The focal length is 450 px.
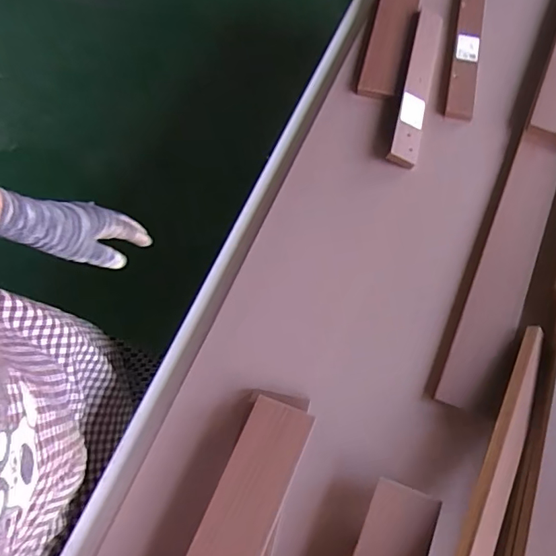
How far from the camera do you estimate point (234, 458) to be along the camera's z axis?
0.550 m

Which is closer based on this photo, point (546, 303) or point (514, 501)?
point (514, 501)

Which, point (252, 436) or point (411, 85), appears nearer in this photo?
point (252, 436)

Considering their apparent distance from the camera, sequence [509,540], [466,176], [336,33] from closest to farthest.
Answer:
[509,540] < [466,176] < [336,33]

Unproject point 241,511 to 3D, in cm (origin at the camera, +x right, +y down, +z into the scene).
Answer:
(-3.8, 27.1, 52.4)

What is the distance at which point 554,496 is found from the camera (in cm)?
48.9

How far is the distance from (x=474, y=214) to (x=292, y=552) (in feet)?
1.825

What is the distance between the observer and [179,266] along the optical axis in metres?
1.236

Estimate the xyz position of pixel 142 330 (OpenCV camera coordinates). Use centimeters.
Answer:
(-31.6, 13.1, 118.1)

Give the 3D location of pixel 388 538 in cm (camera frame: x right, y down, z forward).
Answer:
(13.0, 30.4, 49.5)

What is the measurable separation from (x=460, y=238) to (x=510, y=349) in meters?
0.194

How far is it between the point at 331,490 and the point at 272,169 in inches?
20.54

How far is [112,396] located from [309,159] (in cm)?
52.0

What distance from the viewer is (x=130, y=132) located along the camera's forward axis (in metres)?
2.041

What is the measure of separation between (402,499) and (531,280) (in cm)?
36.8

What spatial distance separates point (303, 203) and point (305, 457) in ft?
1.339

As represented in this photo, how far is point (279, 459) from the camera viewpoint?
54.0 cm

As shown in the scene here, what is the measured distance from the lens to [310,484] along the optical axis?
23.23 inches

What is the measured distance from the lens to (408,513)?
19.51 inches

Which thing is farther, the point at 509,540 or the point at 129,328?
the point at 129,328

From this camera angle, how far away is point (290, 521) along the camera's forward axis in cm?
56.6

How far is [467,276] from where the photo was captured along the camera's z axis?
0.653 m

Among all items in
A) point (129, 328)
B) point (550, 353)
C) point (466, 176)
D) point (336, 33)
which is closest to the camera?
point (550, 353)
